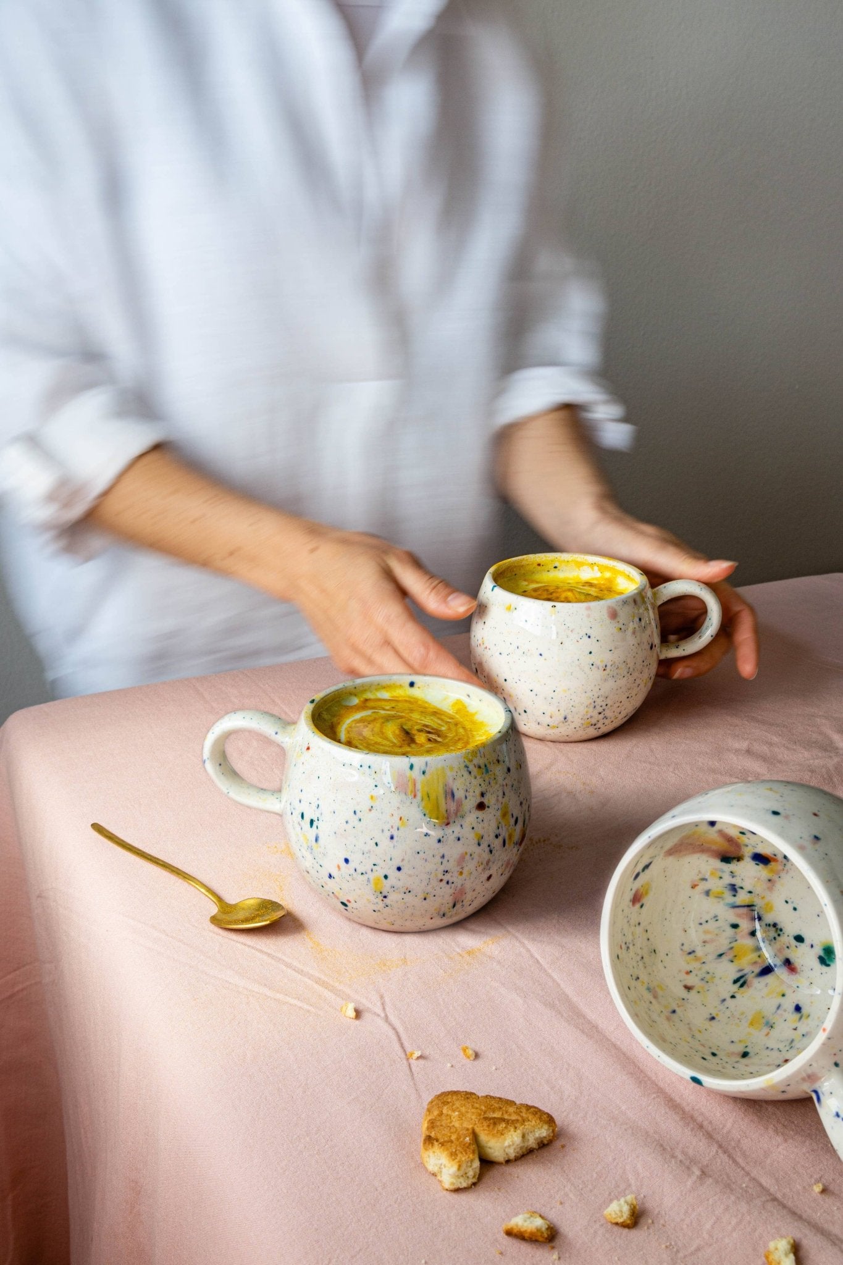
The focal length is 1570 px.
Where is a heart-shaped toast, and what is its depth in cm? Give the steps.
Pixel: (478, 1134)
Opposite edges: (422, 1146), (554, 1120)
Size in the image = √((554 - 422)² + (1146 - 1120)²) = 135 px
Real size ≈ 5.1 cm
Distance from the camera = focal length × real size / size in the image = 1570 × 5.1 / 135 = 59.3 cm
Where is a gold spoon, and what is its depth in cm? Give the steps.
Pixel: (223, 907)
Opposite edges: (91, 826), (276, 920)
Size in the image = √((276 - 91)² + (920 - 826)²) = 208 px
Real size ≈ 9.4 cm
Distance from the camera = focal length × real size / size in the image = 1570 × 9.4 / 208 = 71.0 cm
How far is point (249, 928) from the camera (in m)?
0.706
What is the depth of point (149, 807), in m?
0.810
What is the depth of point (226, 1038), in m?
0.648
